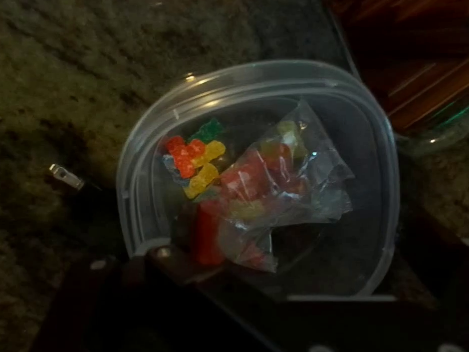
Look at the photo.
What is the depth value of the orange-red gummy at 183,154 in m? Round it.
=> roughly 0.25 m
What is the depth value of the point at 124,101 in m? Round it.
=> roughly 0.25 m
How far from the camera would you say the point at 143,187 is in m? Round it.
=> roughly 0.18 m
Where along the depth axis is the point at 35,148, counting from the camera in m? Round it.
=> roughly 0.24 m
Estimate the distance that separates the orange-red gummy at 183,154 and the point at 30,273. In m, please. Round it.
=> roughly 0.15 m
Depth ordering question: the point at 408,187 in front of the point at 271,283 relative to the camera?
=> no
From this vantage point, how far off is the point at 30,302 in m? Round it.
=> roughly 0.28 m
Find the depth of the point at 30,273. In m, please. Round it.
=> roughly 0.27 m
